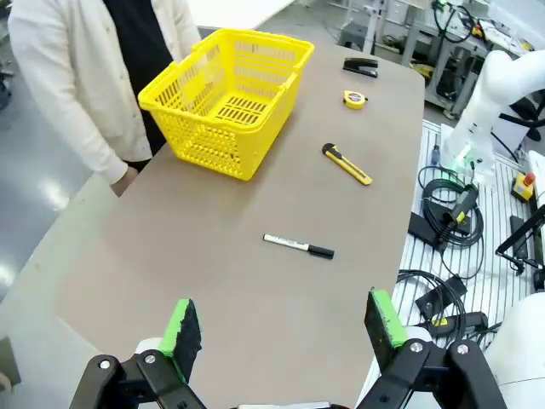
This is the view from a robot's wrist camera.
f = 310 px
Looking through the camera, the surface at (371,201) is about 644 mm away.
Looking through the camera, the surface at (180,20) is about 737 mm away.
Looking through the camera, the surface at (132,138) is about 742 mm away.
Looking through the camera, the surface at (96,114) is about 643 mm away.
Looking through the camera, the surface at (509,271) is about 703 mm away.
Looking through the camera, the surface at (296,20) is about 3185 mm away.
